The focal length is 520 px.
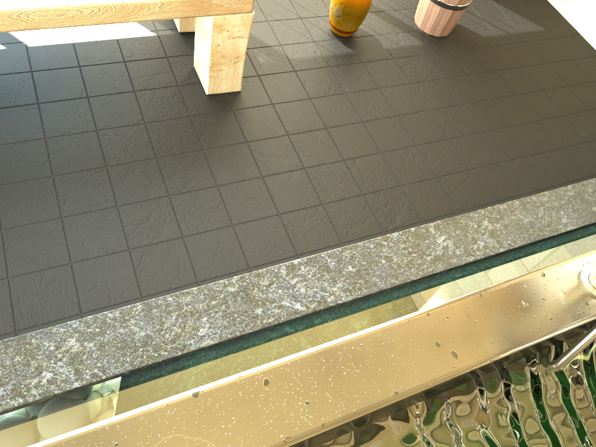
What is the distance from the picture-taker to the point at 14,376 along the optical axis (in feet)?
3.79

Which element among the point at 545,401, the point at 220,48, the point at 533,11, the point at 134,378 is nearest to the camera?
the point at 545,401

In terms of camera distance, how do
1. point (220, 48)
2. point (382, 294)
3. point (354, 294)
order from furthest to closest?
1. point (220, 48)
2. point (382, 294)
3. point (354, 294)

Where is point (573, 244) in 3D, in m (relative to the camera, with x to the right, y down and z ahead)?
(0.96, 0.10, 1.80)

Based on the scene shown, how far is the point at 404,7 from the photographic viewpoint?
244cm

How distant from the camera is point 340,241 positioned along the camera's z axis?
1.63 m

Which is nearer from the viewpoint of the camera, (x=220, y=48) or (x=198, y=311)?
(x=198, y=311)

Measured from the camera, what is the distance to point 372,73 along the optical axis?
2124 mm

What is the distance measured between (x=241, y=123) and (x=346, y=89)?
47 centimetres

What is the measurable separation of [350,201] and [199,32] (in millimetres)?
775

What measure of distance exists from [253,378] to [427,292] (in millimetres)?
1080

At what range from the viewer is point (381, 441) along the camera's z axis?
2.27ft

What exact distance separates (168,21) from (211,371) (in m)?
1.42

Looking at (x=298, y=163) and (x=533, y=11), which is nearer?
(x=298, y=163)

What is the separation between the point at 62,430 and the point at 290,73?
1.44 metres

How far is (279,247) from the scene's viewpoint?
1.57 m

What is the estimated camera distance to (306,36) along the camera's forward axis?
2.17 meters

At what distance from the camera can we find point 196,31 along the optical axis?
180 cm

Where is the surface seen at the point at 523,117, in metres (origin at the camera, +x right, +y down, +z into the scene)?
(0.94, -0.41, 2.16)

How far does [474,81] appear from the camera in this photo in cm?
223

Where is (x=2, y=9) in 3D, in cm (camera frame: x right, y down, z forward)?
(-77, -54, 134)

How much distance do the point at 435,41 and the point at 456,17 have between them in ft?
0.43

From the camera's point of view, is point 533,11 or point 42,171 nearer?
point 42,171
